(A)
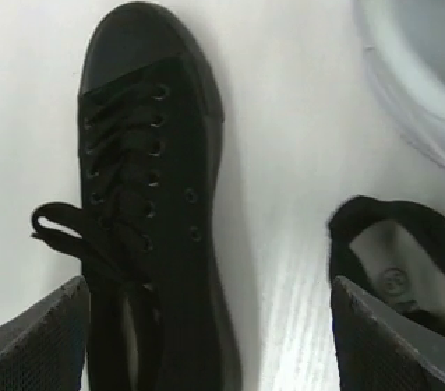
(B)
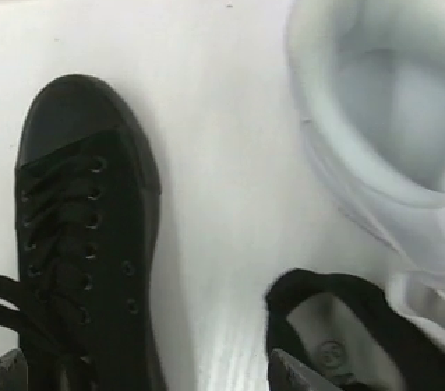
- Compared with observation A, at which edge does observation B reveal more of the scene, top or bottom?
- top
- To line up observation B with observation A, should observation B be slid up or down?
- up
